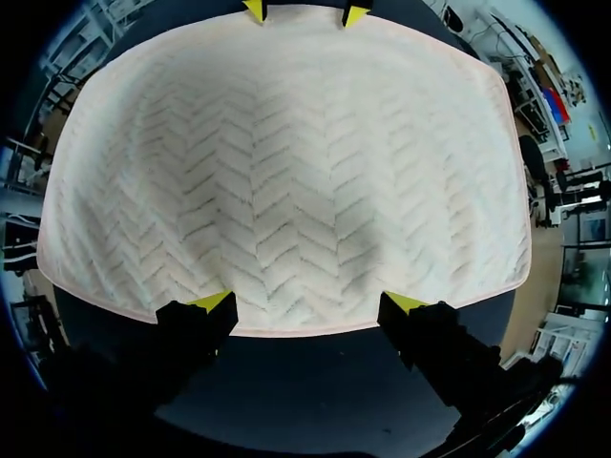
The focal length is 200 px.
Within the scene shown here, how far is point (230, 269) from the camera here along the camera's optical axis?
0.122 meters

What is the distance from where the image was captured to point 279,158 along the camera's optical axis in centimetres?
13.3

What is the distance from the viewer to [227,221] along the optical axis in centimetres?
12.5

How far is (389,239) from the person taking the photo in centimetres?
13.4

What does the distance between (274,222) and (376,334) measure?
11.1 cm

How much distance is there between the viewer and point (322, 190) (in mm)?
133

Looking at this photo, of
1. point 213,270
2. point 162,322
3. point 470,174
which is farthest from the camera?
point 470,174

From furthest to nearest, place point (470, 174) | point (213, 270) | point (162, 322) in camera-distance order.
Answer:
point (470, 174) > point (213, 270) > point (162, 322)

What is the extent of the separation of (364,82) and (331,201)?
124 millimetres

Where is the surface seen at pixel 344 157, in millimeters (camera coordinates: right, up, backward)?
(24, 50, -138)

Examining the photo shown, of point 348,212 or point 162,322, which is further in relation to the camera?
point 348,212

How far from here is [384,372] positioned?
0.130 m

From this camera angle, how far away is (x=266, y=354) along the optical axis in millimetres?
123

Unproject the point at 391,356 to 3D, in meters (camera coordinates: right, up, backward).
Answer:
(0.067, -0.106, -0.131)

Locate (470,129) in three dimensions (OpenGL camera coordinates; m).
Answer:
(0.180, 0.111, -0.152)

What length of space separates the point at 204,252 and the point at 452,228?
194mm

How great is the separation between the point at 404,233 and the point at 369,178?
47 millimetres

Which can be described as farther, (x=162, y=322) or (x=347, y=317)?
(x=347, y=317)

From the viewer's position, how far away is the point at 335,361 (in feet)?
0.417

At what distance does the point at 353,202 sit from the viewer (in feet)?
0.442

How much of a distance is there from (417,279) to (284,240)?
0.103 meters

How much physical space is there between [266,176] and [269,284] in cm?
7.2
